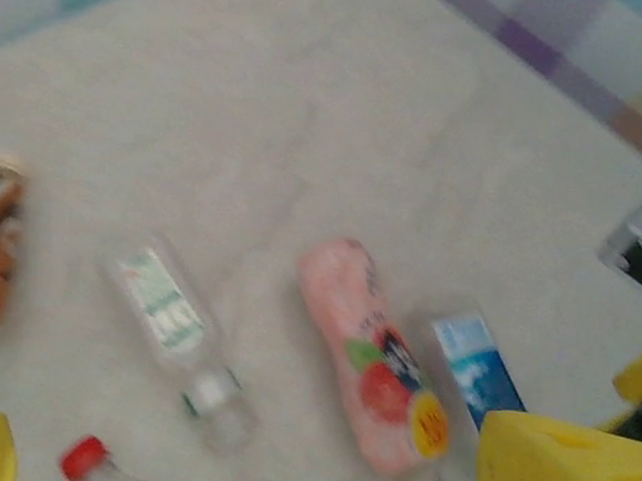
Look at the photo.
**Question:** If y coordinates were measured upward from the bottom edge of the photo, which of the plastic bottle near 179,324 or the pink bottle near 397,417 would have the smaller y?
**Answer:** the pink bottle

**Question:** To switch this shot from landscape to portrait, suppose you rotate it a quarter turn to the left, counterclockwise. Would the pink bottle near 397,417 then sit above or below the plastic bottle near 179,324?
**Answer:** above

**Question:** If the pink bottle near 397,417 were shoved straight away from the plastic bottle near 179,324, which way would it slide in the camera's view, right or left?
**Answer:** right

